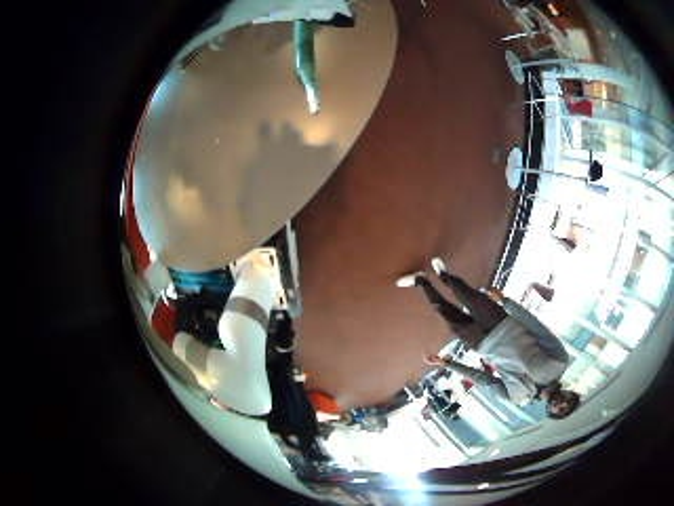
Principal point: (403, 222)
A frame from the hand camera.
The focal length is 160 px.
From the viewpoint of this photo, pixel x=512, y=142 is 176.7 cm away.
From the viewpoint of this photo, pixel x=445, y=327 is 239.4 cm away.
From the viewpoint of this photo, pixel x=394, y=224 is 128.4 cm away.
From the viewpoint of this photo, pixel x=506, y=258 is 235.4 cm away.
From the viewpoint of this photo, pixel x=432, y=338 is 231.6 cm away.
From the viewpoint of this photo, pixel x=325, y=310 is 119.6 cm away.
